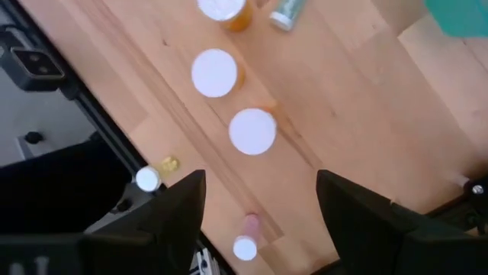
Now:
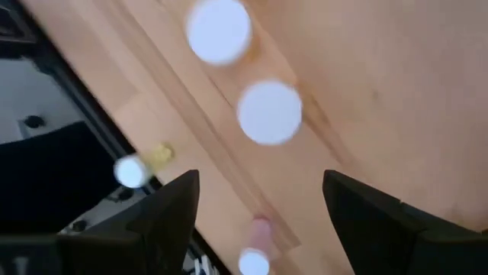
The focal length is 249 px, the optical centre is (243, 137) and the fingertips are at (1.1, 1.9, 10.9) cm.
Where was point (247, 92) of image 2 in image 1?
[237, 117]
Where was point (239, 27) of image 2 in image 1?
[229, 71]
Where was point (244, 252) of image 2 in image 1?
[237, 239]
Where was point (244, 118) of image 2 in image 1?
[235, 136]
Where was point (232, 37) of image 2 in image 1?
[224, 78]
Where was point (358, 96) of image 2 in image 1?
[322, 115]
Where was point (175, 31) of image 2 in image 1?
[182, 70]
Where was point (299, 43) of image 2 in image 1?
[276, 77]
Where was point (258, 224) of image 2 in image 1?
[248, 218]
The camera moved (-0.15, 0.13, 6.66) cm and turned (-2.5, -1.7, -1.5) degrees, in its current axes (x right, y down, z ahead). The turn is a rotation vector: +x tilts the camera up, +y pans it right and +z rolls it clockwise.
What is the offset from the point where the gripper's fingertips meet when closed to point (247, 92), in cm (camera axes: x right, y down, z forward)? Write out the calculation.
Same point in image 1: (237, 117)
Lens distortion: small
Without the rotation = (237, 117) rotated by (2.5, 1.7, 1.5) degrees = (245, 106)
Disparity in y = 106 - 92 = 14 px
Pixels from centre = 106 - 137 = -31 px
Depth = (focal length * move down - pixels from centre * move ahead) / disparity = (249 * 0.13 - (-31) * 6.66) / 14 = (32.37 - (-206.46)) / 14 = 238.83 / 14 = 17.1 cm
Right of the camera = (x - centre x) * depth / focal length = (247 - 243) * 17.1 / 249 = 0.3 cm
Down from the camera = (y - centre y) * depth / focal length = (92 - 137) * 17.1 / 249 = -3.1 cm
From the fingertips = (right, down, depth) - fingertips = (0.3, -3.1, 17.1) - (1.1, 1.9, 10.9) = (-0.8, -5.0, 6.2) cm
Would the fingertips close on that exact spot? no
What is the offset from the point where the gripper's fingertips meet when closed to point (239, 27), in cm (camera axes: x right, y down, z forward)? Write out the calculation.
Same point in image 1: (229, 71)
Lens distortion: small
Without the rotation = (229, 71) rotated by (2.5, 1.7, 1.5) degrees = (238, 59)
Disparity in y = 59 - 27 = 32 px
Pixels from centre = 59 - 137 = -78 px
Depth = (focal length * move down - pixels from centre * move ahead) / disparity = (249 * 0.13 - (-78) * 6.66) / 32 = (32.37 - (-519.48)) / 32 = 551.85 / 32 = 17.2 cm
Right of the camera = (x - centre x) * depth / focal length = (239 - 243) * 17.2 / 249 = -0.3 cm
Down from the camera = (y - centre y) * depth / focal length = (27 - 137) * 17.2 / 249 = -7.6 cm
From the fingertips = (right, down, depth) - fingertips = (-0.3, -7.6, 17.2) - (1.1, 1.9, 10.9) = (-1.4, -9.5, 6.3) cm
Would the fingertips close on that exact spot? no
